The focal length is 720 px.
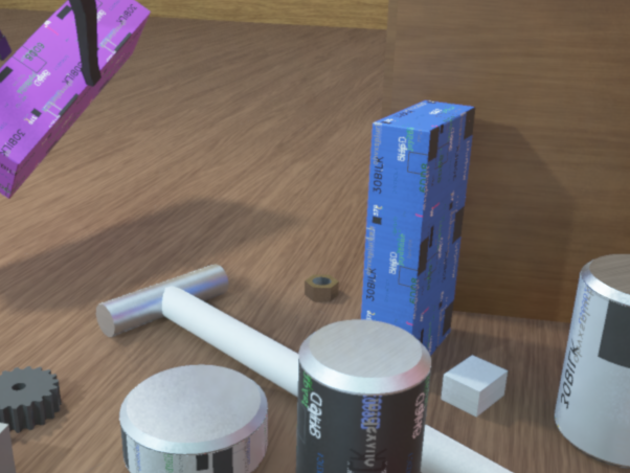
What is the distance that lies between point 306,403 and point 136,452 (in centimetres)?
15.3

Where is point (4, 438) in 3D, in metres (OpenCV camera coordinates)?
(-0.169, 0.110, 0.390)

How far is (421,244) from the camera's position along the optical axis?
464 millimetres

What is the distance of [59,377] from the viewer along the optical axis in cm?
49.8

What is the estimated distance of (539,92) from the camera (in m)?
0.532

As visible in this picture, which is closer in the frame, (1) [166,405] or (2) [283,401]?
(1) [166,405]

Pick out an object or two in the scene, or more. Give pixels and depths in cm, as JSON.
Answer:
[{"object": "nut", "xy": [321, 288], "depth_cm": 61.1}, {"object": "can", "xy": [194, 427], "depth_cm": 39.5}, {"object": "block", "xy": [474, 385], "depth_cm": 47.0}, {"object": "gear", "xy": [20, 398], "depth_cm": 44.4}]

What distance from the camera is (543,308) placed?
23.35 inches

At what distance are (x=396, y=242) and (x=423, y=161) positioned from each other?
0.058 m

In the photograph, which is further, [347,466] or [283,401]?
[283,401]

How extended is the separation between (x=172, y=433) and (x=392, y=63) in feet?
1.035

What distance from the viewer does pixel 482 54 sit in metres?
0.529

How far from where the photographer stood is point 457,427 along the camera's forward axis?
46.0 centimetres

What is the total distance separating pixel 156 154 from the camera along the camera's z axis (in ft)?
3.370

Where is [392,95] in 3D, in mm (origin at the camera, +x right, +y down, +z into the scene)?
(60, -108, 551)

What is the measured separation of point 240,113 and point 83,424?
2.969ft

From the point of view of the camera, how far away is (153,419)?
15.78 inches

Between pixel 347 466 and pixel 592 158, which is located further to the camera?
pixel 592 158
